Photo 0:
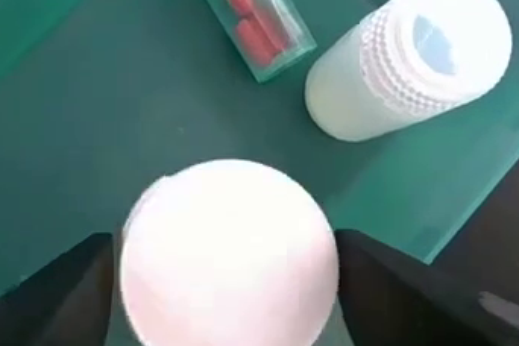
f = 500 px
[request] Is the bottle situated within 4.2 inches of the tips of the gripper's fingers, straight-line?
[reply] Yes.
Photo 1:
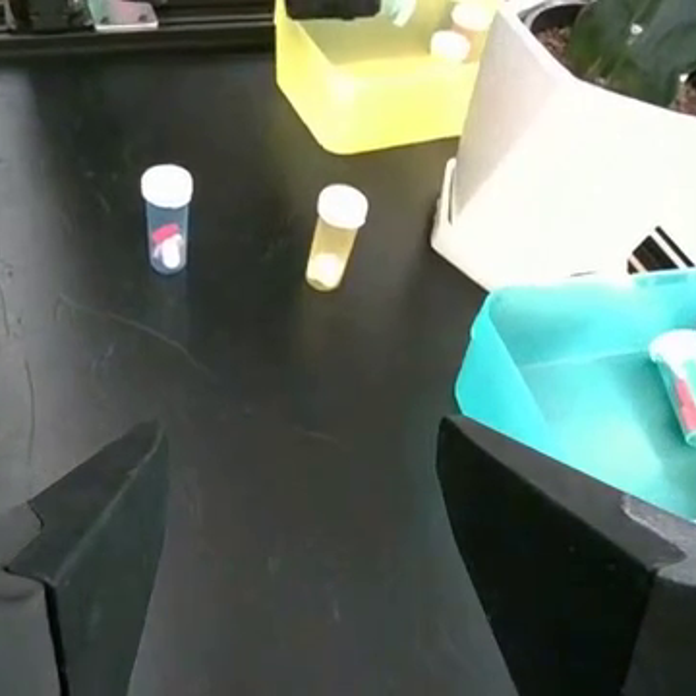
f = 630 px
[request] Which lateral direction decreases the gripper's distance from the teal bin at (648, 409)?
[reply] right
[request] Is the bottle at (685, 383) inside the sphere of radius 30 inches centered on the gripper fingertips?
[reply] Yes.
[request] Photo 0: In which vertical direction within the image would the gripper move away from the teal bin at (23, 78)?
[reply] down
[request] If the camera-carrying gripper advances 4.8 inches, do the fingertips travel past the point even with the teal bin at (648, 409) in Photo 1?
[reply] No.
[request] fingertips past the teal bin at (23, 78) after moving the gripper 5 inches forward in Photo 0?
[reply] Yes.
